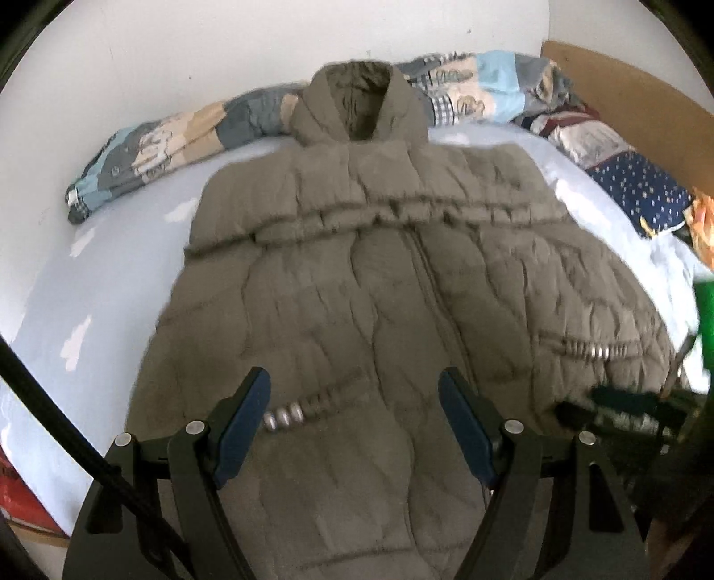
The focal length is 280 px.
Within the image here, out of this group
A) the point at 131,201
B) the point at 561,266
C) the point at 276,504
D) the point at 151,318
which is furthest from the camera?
the point at 131,201

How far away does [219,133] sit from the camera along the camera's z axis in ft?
1.799

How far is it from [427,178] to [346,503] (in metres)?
0.288

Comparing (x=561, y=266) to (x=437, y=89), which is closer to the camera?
(x=561, y=266)

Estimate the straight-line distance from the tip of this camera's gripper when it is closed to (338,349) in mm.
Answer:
52

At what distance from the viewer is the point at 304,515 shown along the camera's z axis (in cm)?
12.1

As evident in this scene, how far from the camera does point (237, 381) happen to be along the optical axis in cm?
16.8

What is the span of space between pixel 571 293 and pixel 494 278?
0.078m

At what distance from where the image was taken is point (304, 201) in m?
0.248

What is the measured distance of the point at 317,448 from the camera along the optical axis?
0.145 meters

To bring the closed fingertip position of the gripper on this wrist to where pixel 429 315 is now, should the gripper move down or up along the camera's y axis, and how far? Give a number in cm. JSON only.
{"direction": "up", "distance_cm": 2.2}

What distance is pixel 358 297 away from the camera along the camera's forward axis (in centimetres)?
20.9

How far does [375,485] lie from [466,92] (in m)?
0.812

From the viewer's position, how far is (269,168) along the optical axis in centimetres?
29.4

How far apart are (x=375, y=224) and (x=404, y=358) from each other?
145 millimetres

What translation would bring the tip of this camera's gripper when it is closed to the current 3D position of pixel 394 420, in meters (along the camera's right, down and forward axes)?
(0.024, 0.038, 0.021)

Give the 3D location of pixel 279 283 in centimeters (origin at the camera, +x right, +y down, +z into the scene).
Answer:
(-6.3, -1.2, 22.2)

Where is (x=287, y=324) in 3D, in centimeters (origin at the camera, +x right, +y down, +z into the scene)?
(-4.9, 1.9, 19.7)

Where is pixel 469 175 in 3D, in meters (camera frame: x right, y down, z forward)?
(0.129, -0.138, 0.269)

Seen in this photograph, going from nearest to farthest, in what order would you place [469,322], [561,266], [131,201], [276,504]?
[276,504] < [469,322] < [561,266] < [131,201]

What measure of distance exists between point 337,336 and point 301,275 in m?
0.067

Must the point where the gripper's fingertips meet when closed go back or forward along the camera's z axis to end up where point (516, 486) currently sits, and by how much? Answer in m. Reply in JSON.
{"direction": "back", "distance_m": 0.088}

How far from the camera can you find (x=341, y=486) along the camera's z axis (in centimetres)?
13.0

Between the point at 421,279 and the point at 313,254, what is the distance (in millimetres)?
96

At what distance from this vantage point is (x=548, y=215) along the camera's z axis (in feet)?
0.880

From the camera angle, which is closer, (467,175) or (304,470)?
(304,470)
